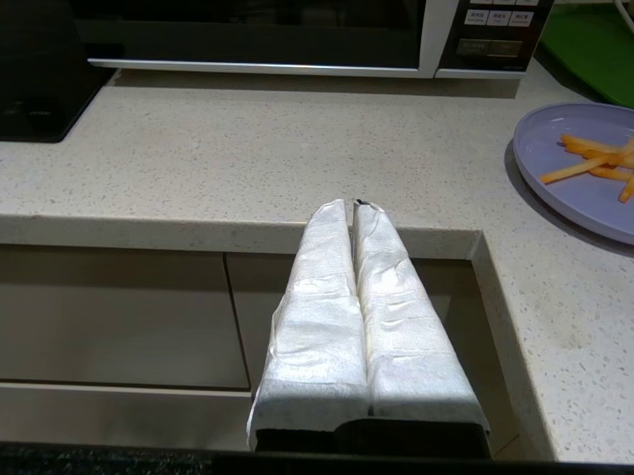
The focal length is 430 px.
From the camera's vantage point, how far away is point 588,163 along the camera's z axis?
383 mm

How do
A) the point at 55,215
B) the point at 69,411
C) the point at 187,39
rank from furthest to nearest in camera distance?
the point at 69,411, the point at 187,39, the point at 55,215

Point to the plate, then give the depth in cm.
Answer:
(623,174), 37.6 cm

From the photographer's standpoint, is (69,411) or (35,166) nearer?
(35,166)

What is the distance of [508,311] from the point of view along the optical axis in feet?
0.96

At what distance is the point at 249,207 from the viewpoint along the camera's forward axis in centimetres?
35.4

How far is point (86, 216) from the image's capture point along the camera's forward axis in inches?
13.67

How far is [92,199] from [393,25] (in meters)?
0.34

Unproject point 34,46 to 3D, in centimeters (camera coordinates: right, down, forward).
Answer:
(-36.9, -25.0, 54.4)

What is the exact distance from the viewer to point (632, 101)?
1.510ft

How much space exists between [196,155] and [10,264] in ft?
0.72

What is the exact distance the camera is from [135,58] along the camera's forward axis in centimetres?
46.4

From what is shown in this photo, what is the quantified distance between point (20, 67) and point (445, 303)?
565 mm

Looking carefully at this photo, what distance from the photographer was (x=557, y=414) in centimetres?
24.9

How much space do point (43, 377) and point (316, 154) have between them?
546 mm

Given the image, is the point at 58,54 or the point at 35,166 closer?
the point at 35,166

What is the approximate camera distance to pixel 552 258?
1.073 ft

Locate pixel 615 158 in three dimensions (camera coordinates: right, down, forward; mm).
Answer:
(267, -71, 385)
